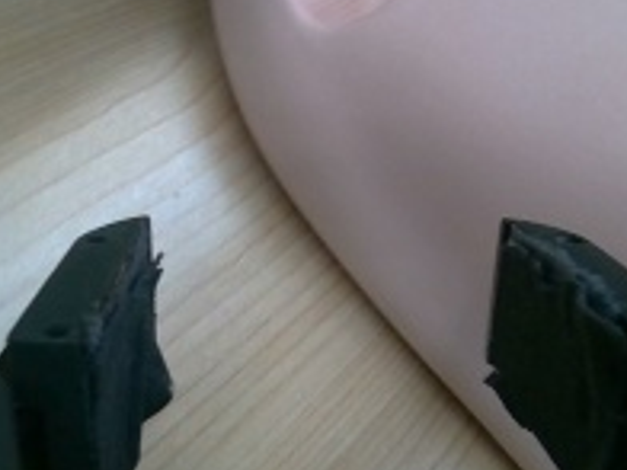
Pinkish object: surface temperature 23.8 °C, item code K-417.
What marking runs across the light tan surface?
Wood-grain lines
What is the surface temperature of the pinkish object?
23.8 °C
The spot at pixel (449, 404) is how far from the camera?
174 millimetres
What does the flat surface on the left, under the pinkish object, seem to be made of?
It seems to be made of wood or a wood-look laminate.
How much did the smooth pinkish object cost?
I can't tell its price from the photo.
